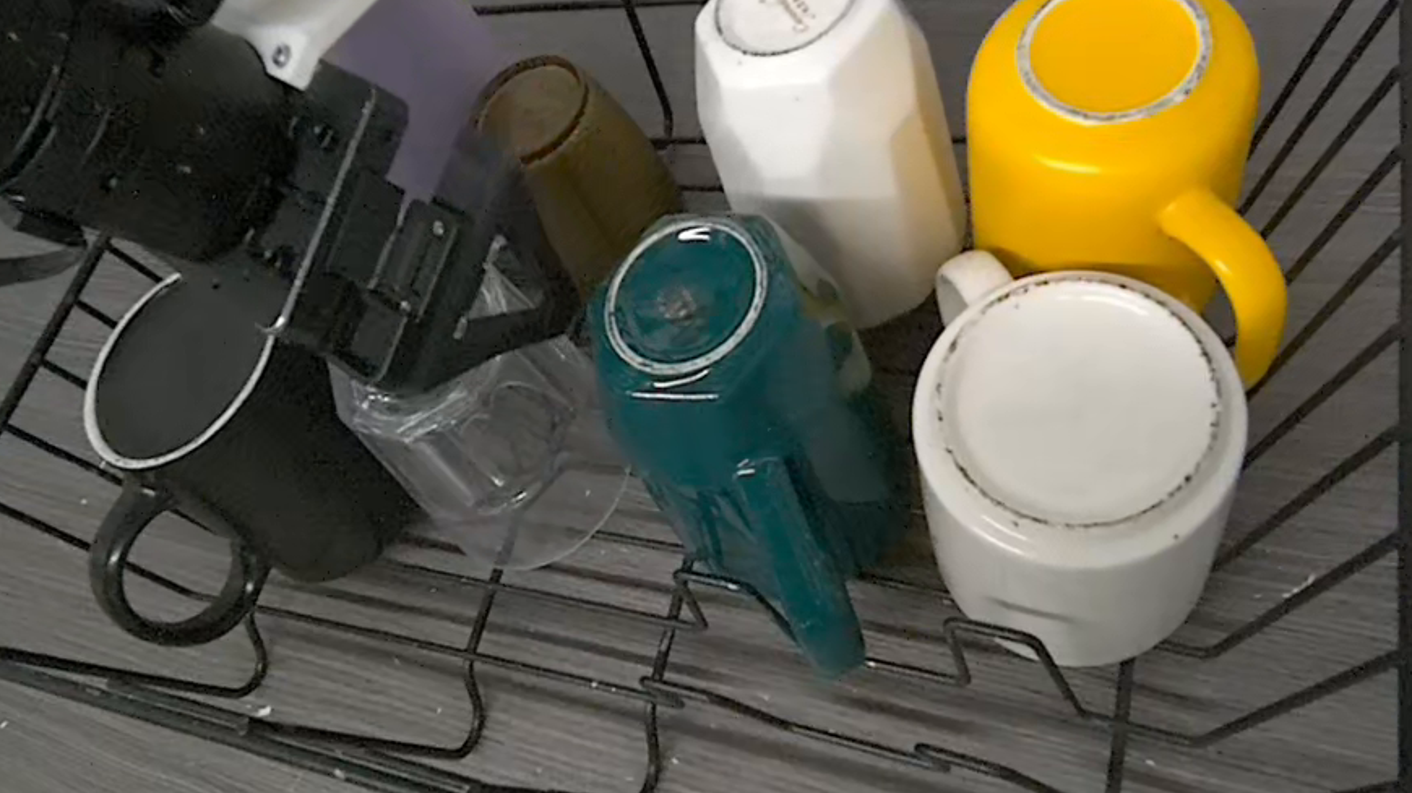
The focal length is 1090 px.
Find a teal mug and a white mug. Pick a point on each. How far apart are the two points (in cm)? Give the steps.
Teal mug: at (758, 438), depth ≈ 29.5 cm
White mug: at (1083, 411), depth ≈ 28.0 cm
Offset in the image plane ≈ 8.3 cm
Depth offset = 29.5 − 28.0 = 1.5 cm
Distance = √(offset in the image plane² + depth offset²) = √(8.3² + 1.5²) = 8.4 cm
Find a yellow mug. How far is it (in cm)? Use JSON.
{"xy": [1115, 73], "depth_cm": 30.3}
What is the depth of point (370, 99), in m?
0.272
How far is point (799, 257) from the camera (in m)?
0.310
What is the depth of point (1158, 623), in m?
0.304
